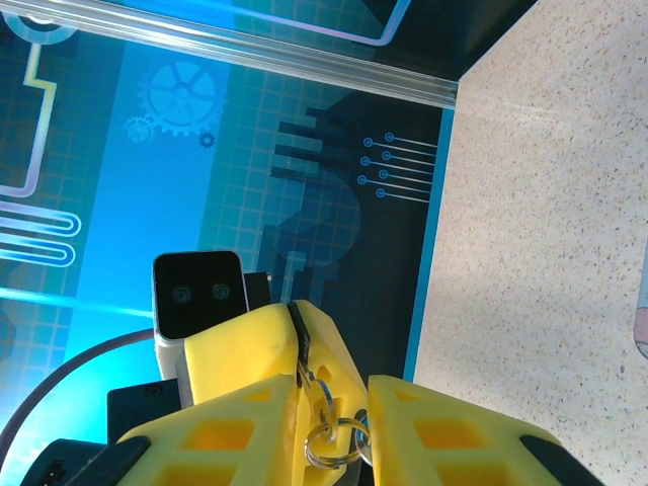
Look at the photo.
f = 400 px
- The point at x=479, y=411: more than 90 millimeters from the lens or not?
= No.
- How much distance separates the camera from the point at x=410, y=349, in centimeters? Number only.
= 73.8
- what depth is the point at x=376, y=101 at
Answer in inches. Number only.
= 29.9
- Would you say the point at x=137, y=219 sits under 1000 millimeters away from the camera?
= Yes.
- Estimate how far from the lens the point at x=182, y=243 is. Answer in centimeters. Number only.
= 71.3
